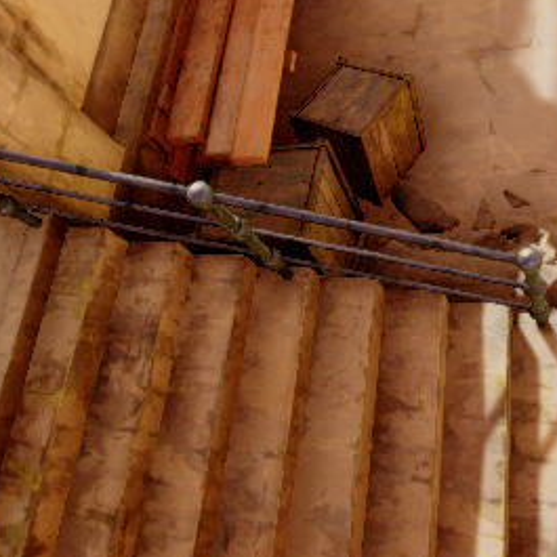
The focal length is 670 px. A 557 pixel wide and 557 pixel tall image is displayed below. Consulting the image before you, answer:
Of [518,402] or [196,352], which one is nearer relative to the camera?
[196,352]

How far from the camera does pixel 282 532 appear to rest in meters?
3.14

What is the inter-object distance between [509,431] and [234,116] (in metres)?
2.19

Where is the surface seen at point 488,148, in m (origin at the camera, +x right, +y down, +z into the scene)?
(1.36, -0.87, 4.40)

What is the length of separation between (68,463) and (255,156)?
5.81ft

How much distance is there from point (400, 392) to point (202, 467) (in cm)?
103

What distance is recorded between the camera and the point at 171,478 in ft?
10.3

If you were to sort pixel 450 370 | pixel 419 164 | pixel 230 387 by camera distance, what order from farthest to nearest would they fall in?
pixel 419 164 > pixel 450 370 > pixel 230 387

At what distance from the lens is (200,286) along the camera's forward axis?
342cm

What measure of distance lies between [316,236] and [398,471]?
1.29 metres

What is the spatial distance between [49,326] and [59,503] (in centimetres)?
79

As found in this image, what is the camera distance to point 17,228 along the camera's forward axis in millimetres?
3328

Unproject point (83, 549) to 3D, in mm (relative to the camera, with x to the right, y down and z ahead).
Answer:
(-853, 1157, 2990)

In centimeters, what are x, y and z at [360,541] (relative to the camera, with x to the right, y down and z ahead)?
(37, 118, 323)

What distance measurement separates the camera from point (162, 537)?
307 centimetres

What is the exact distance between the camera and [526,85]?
15.1 feet

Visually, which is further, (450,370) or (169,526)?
(450,370)

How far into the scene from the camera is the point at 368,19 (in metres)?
5.24

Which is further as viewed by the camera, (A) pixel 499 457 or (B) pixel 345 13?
(B) pixel 345 13

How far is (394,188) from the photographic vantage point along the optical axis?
4481mm

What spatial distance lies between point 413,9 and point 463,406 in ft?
10.7

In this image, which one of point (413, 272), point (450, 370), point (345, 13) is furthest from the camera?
point (345, 13)

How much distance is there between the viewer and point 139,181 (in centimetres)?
258
